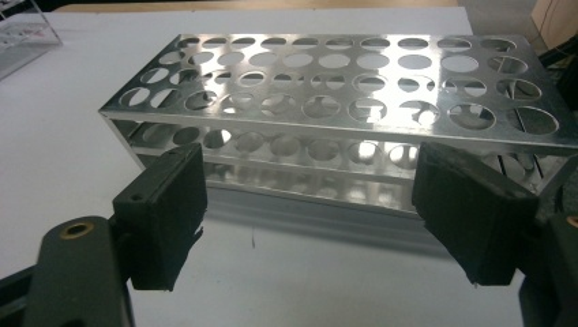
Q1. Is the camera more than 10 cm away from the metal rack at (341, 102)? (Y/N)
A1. Y

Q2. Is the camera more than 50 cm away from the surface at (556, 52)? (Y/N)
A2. Y

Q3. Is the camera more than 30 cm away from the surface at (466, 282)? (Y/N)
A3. N

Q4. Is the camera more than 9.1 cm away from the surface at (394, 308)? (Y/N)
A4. Y

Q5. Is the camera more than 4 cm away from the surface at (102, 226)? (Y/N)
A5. Y

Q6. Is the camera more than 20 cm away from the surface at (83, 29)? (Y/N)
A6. Y

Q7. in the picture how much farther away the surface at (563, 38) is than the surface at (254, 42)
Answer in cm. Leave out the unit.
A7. 108.5

